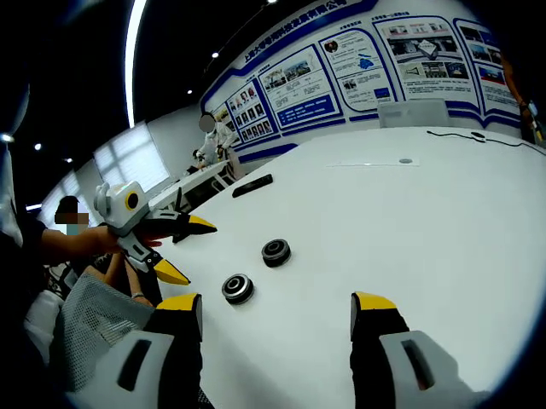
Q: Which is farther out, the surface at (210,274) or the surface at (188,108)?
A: the surface at (188,108)
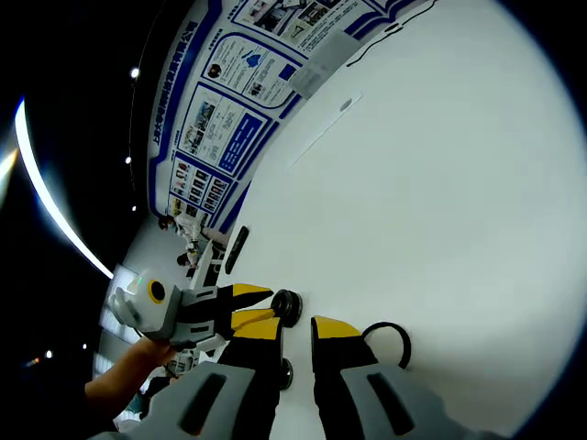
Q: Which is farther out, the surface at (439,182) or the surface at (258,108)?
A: the surface at (258,108)
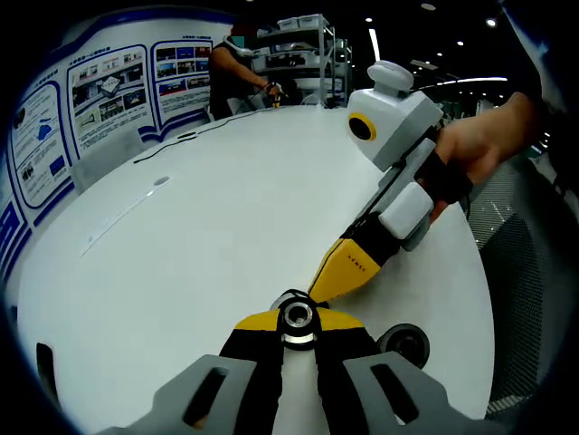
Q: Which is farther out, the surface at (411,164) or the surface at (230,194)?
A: the surface at (230,194)
